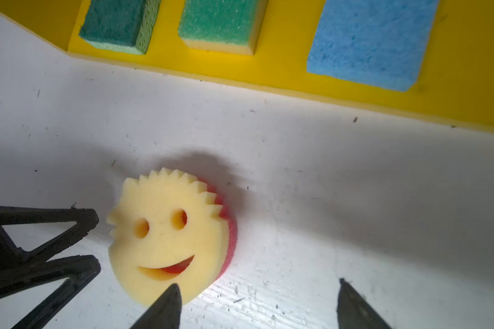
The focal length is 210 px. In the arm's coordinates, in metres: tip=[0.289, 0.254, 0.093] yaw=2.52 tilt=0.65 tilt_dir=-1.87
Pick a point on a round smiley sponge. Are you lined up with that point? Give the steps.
Round smiley sponge: at (173, 233)
Where the gripper would land, going straight down: (283, 254)
Error right in the picture ≈ -0.082 m
Error up in the picture ≈ 0.017 m
Picture right, in the arm's axes = (cos(yaw), sin(yaw)) = (cos(2.52), sin(2.52)) = (-0.813, 0.582)
Picture up, in the arm's axes = (-sin(yaw), cos(yaw)) = (-0.582, -0.813)
Move = error right * picture right + error up * picture up = -0.082 * (-0.813, 0.582) + 0.017 * (-0.582, -0.813) = (0.057, -0.062) m
Target = tip + move = (0.289, 0.254) + (0.057, -0.062) = (0.346, 0.192) m
Length of the move = sqrt(0.057^2 + (-0.062)^2) = 0.084 m
Lined up (within 0.02 m)? 0.084 >= 0.02, so no
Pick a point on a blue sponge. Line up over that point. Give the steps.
Blue sponge: at (374, 27)
Where the gripper would land, going straight down: (283, 254)
Error right in the picture ≈ 0.072 m
Error up in the picture ≈ 0.157 m
Picture right, in the arm's axes = (cos(yaw), sin(yaw)) = (cos(2.52), sin(2.52)) = (-0.813, 0.582)
Picture up, in the arm's axes = (-sin(yaw), cos(yaw)) = (-0.582, -0.813)
Move = error right * picture right + error up * picture up = 0.072 * (-0.813, 0.582) + 0.157 * (-0.582, -0.813) = (-0.150, -0.086) m
Target = tip + move = (0.289, 0.254) + (-0.150, -0.086) = (0.139, 0.168) m
Length of the move = sqrt((-0.150)^2 + (-0.086)^2) = 0.173 m
Lined up to begin with (within 0.02 m)? 0.173 >= 0.02, so no
